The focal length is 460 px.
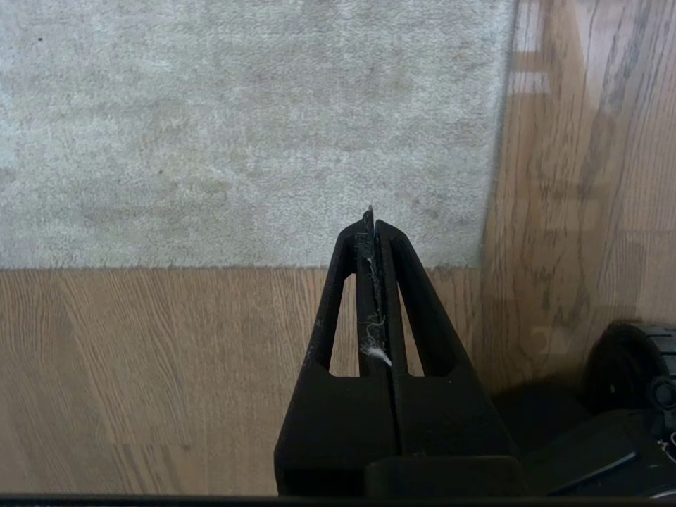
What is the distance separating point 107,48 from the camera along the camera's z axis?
42.3 centimetres

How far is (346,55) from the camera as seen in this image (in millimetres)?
424

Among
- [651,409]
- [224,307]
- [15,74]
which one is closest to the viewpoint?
[651,409]

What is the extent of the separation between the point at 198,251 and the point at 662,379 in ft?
1.497

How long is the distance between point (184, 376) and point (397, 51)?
461mm

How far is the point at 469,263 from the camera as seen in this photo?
0.505 m

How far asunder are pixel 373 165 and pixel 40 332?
465mm

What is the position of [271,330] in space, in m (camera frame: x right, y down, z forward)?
(-0.081, 0.095, 0.557)

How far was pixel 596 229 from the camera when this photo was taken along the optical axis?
1.632 feet

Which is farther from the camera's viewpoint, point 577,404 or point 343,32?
point 577,404

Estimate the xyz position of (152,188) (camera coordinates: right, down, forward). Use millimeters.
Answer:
(-195, -68, 478)

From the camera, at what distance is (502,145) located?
0.463 m

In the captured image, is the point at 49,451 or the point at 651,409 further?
the point at 49,451

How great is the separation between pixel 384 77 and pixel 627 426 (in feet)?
1.189

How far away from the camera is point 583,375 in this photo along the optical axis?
57.3cm

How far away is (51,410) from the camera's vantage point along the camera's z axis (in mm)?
627

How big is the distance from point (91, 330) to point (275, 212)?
0.290 meters

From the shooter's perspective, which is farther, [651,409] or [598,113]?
[598,113]

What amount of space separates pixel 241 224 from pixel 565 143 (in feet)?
1.123

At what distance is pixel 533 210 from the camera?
49.0 cm

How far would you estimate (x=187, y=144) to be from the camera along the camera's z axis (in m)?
0.459

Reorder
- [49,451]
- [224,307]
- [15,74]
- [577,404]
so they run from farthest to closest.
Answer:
[49,451] > [224,307] > [577,404] > [15,74]

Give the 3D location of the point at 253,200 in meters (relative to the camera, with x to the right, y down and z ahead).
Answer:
(-0.089, -0.055, 0.480)
